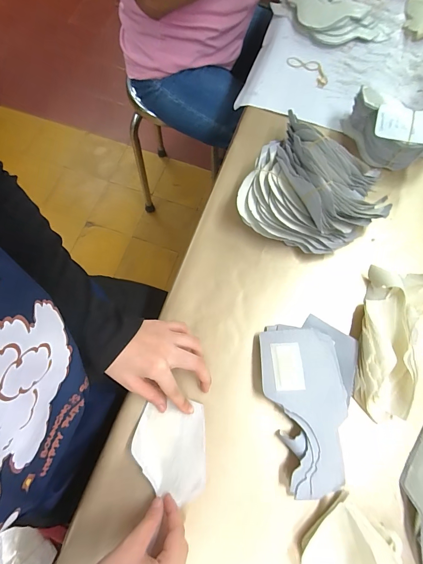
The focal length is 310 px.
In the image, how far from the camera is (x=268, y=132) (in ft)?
1.634

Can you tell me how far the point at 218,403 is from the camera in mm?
388

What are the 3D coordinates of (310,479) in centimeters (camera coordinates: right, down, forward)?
(10.7, 21.3, 33.8)

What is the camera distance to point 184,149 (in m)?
1.206

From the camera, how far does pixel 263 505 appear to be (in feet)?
1.168

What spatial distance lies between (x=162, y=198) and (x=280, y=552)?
1122 mm

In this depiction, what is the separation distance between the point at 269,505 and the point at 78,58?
5.812ft

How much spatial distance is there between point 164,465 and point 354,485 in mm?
216

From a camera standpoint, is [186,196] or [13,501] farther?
[186,196]

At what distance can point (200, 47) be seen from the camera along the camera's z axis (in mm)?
638

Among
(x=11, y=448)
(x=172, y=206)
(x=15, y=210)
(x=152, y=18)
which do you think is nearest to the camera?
(x=11, y=448)

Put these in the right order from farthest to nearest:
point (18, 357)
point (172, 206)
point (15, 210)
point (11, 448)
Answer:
1. point (172, 206)
2. point (15, 210)
3. point (11, 448)
4. point (18, 357)

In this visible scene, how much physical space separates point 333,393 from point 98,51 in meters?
1.583

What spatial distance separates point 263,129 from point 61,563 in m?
0.621

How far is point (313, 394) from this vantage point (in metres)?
0.365

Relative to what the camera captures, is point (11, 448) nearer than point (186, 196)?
Yes

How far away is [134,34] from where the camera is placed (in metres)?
0.627

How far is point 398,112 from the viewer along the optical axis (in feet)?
1.363

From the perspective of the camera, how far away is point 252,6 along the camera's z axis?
616mm

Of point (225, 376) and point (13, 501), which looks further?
point (225, 376)

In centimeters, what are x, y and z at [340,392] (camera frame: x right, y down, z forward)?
(15.3, 13.1, 37.2)

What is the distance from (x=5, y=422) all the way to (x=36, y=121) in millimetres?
1452

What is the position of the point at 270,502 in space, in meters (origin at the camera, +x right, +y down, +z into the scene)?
(0.067, 0.250, 0.356)
